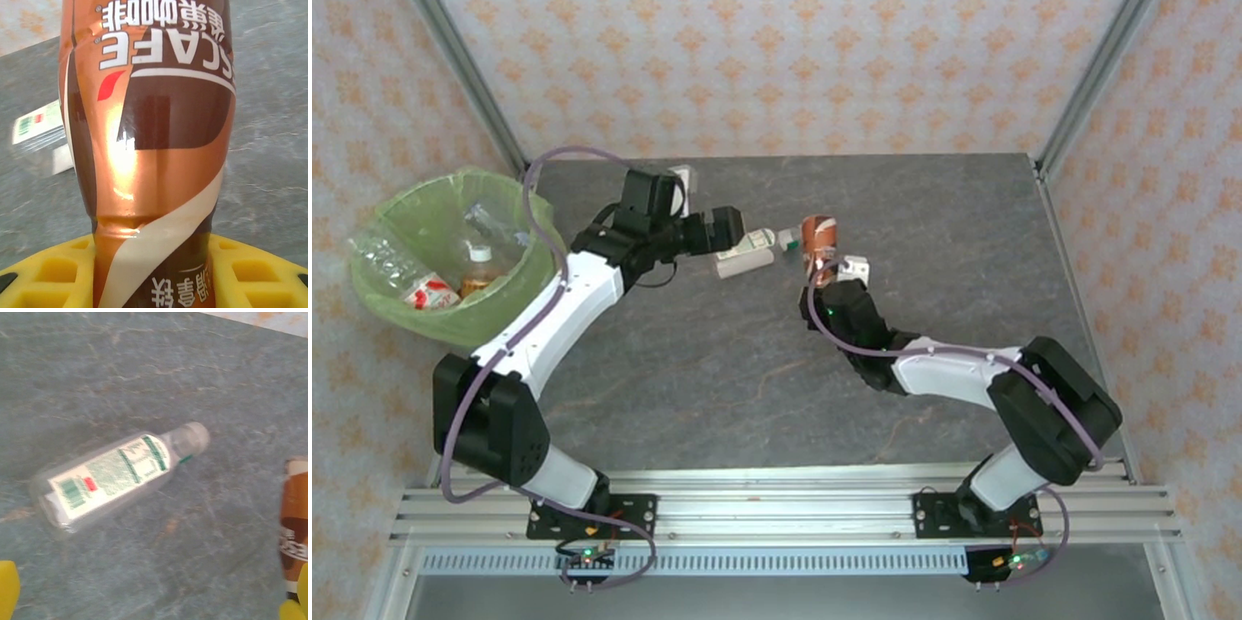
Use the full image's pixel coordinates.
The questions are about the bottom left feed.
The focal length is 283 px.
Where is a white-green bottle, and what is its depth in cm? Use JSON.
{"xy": [117, 474], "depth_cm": 25.3}
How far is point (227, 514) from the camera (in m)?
0.371
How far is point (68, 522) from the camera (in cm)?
22.5
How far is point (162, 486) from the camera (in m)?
0.343
